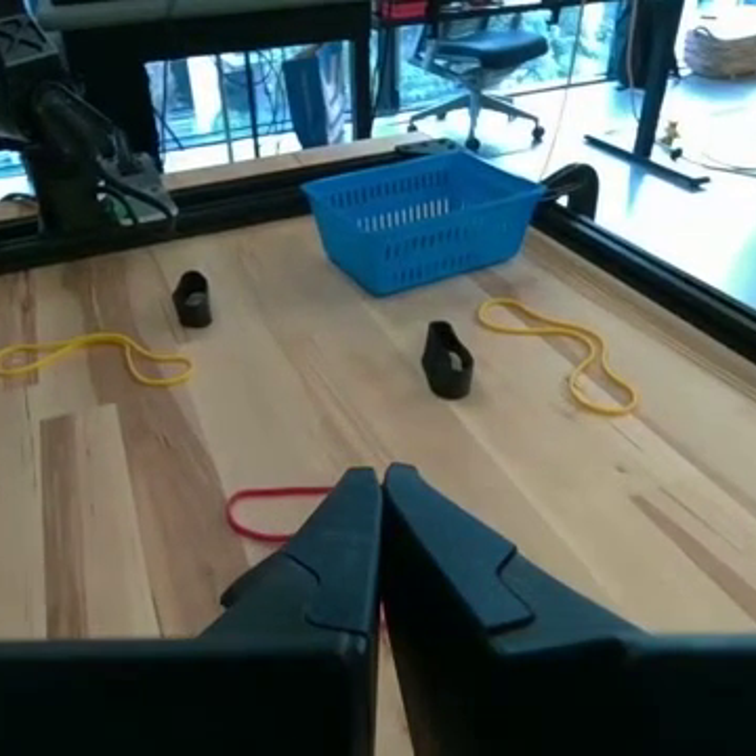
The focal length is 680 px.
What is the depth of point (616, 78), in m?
3.588
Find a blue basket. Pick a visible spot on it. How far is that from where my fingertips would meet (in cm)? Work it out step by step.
Where the fingertips would meet: at (385, 493), depth ≈ 10.9 cm
Blue basket: at (458, 219), depth ≈ 47.6 cm
Ahead = object depth − fingertip depth = 47.6 − 10.9 = 36.7 cm
Right of the fingertips ≈ 8.7 cm
Down from the fingertips ≈ -12.8 cm
Distance = √(ahead² + right² + down²) = √(36.7² + 8.7² + (-12.8)²) = 39.8 cm
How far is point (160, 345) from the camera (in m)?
0.457
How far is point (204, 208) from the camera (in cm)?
60.8
